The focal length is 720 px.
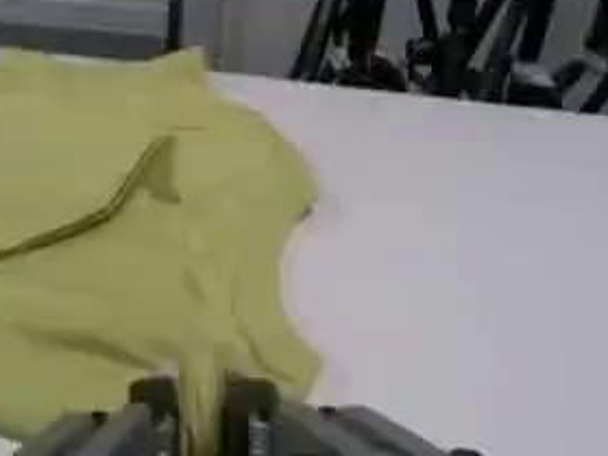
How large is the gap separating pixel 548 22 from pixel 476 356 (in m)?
1.004

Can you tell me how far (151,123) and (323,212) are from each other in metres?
0.130

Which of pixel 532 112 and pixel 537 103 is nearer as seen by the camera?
pixel 532 112

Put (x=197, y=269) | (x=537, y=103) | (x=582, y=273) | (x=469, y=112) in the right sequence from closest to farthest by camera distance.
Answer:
(x=197, y=269)
(x=582, y=273)
(x=469, y=112)
(x=537, y=103)

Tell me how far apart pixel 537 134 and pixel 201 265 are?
29.3 centimetres

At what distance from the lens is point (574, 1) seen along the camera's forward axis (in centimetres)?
121.4

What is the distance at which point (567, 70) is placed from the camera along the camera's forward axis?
4.072 ft

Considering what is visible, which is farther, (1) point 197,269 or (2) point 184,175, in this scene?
(2) point 184,175

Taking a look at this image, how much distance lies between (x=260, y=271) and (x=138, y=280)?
0.050 metres

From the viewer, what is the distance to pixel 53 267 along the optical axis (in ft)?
0.920

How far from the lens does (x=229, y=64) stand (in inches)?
58.47

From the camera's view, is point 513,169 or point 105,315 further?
point 513,169

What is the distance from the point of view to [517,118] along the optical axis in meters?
0.523

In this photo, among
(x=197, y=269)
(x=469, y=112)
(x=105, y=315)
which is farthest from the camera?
(x=469, y=112)

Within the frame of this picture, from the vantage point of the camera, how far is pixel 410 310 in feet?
0.976

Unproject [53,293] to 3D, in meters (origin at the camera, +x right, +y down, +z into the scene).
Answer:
(-0.095, 0.025, 0.261)

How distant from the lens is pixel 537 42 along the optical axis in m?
1.180

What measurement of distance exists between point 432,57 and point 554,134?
652 millimetres

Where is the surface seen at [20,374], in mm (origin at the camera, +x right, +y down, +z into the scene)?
(-92, 48, 224)

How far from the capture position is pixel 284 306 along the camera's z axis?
0.943 feet

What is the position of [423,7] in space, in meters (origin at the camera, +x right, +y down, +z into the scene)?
(0.175, -0.333, 1.143)

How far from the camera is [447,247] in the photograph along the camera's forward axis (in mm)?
349

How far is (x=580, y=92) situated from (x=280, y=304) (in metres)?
1.136
